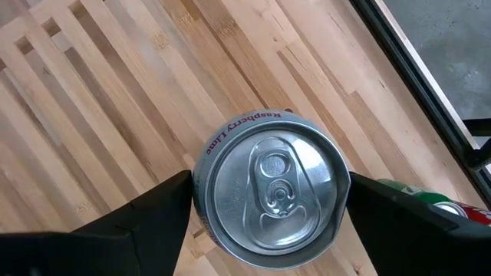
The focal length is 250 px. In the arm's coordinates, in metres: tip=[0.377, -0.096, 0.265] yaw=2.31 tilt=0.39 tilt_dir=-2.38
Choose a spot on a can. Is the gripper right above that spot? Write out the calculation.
Can: pixel (270, 191)
Spot straight below the gripper: (274, 179)
Error right in the image ≈ -0.003 m
Error up in the image ≈ -0.002 m
Image right, in the arm's axes = (cos(yaw), sin(yaw)) = (cos(2.31), sin(2.31)) = (-0.674, 0.739)
Image up, in the arm's axes = (-sin(yaw), cos(yaw)) = (-0.739, -0.674)
Move = error right × image right + error up × image up = -0.003 × (-0.674, 0.739) + (-0.002) × (-0.739, -0.674) = (0.004, -0.001) m
Target = tip + move = (0.377, -0.096) + (0.004, -0.001) = (0.381, -0.097) m
Distance to move = √(0.004² + (-0.001)²) = 0.004 m
Lined up (within 0.02 m)? 0.004 < 0.02, so yes
